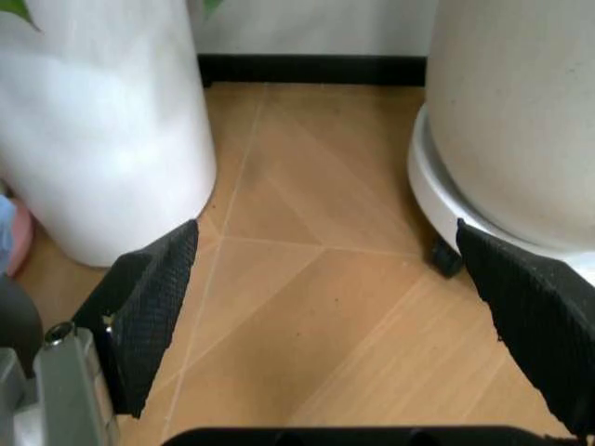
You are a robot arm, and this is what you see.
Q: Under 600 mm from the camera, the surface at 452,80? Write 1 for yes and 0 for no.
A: 1
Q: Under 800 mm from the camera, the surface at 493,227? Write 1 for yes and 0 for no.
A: 1
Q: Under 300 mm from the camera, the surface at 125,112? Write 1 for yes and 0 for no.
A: 0
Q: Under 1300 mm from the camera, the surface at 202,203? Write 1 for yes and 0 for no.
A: 1
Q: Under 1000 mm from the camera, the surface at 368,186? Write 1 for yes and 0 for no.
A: 1
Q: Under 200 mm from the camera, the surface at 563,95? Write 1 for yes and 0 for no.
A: 0
